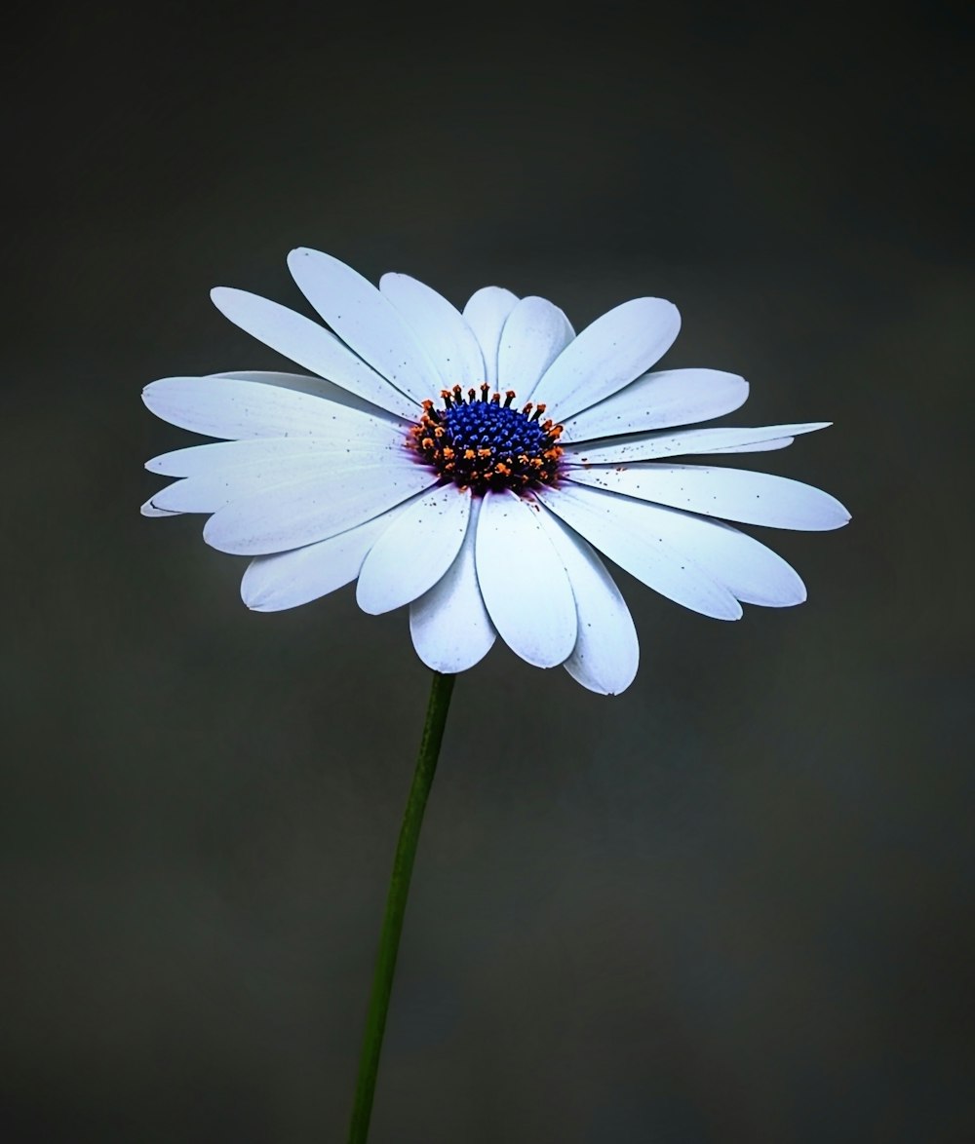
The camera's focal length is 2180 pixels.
What distance separates the flower disc floret at (488,441) from the camera?
Answer: 0.193 metres
If I'm looking through this camera, how far away is the white flower at (480,467)?
Answer: 0.192 metres
i need the depth for the white petal at (722,493)
Answer: 0.191 metres
What's the camera depth reading for the spot at pixel (451,596)?
Answer: 0.179 metres
At what distance from the camera does the spot at pixel (300,472) appear?
Answer: 0.183 metres
I need the actual distance from the white petal at (722,493) to the white flower at (480,467), not the on-screen one.
Answer: 0.021 metres
depth from camera for the spot at pixel (760,586)
Answer: 0.183 metres
